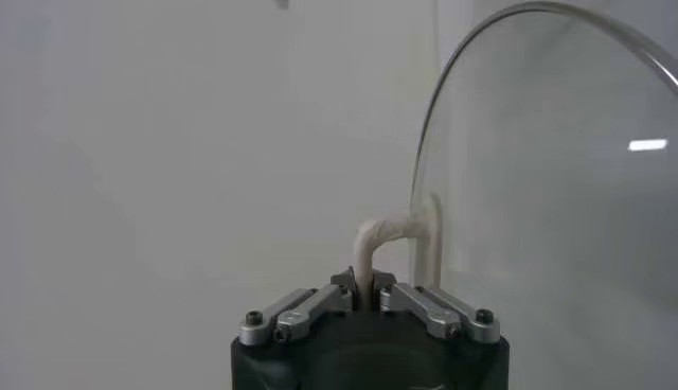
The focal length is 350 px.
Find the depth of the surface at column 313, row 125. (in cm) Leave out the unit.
52.7
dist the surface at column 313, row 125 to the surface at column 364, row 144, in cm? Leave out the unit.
8.4
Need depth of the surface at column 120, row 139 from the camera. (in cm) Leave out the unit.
51.9
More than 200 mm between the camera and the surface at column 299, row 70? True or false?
True
